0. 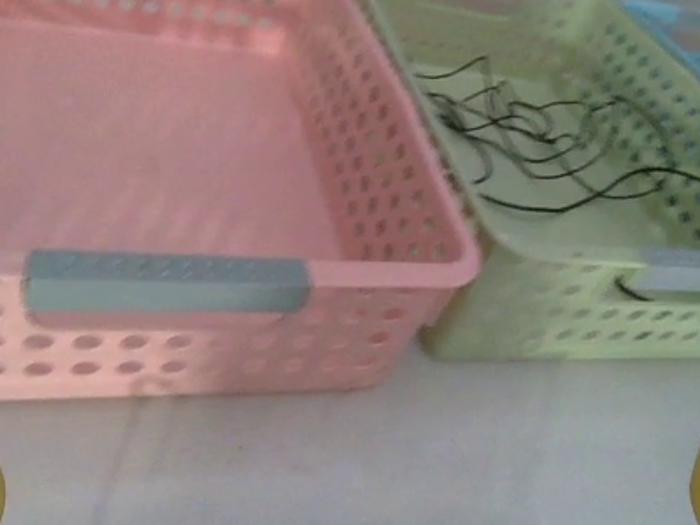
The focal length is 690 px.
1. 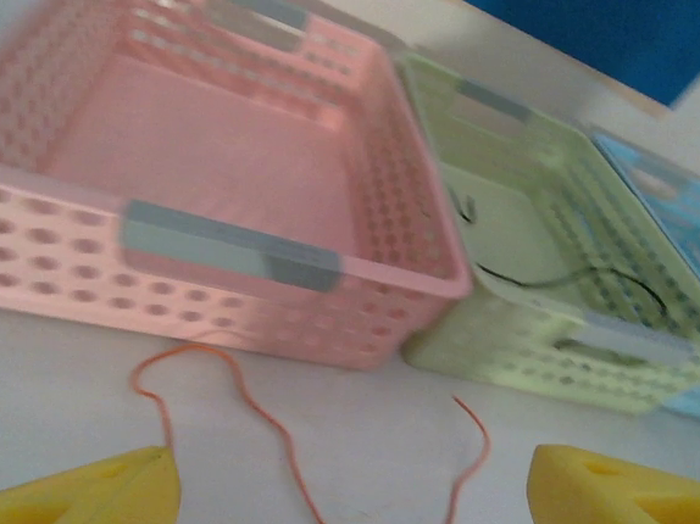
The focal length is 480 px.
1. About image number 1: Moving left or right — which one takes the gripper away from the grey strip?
left
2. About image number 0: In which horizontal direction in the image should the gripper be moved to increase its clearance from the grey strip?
right
